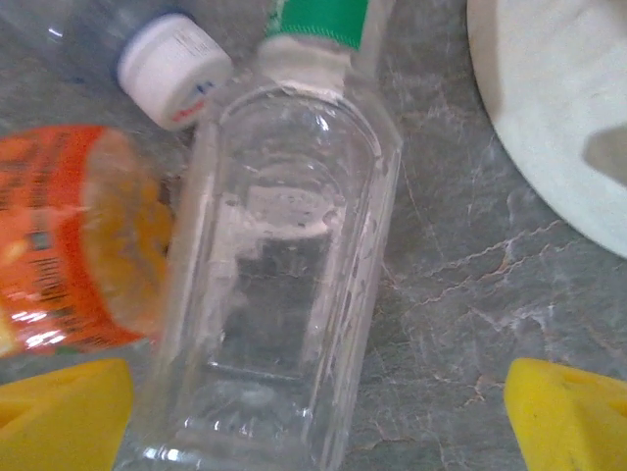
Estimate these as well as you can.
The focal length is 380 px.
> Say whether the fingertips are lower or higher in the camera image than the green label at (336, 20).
lower
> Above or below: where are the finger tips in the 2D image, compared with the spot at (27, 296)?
below
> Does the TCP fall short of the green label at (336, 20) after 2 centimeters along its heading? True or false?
true
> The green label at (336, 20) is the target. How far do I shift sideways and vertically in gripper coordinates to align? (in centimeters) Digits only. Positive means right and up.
[0.5, 7.9]
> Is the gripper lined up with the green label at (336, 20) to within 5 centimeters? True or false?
false
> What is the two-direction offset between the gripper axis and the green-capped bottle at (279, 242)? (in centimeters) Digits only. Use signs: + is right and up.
[-1.0, 2.8]
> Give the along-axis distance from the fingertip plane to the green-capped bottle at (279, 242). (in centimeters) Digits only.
1.7
